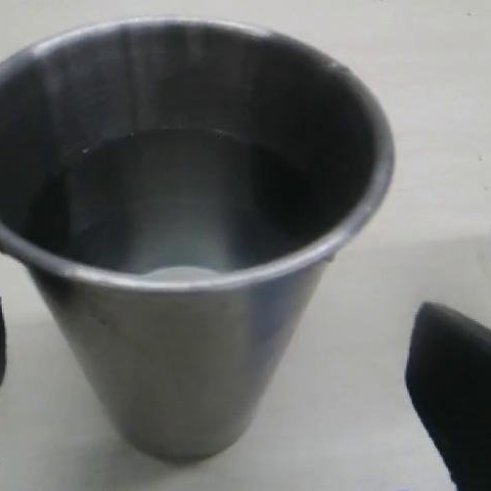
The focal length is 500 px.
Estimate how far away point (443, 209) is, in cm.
26.0
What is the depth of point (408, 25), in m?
0.396
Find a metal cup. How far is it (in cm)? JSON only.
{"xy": [178, 306], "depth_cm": 8.4}
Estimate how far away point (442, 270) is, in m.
0.233
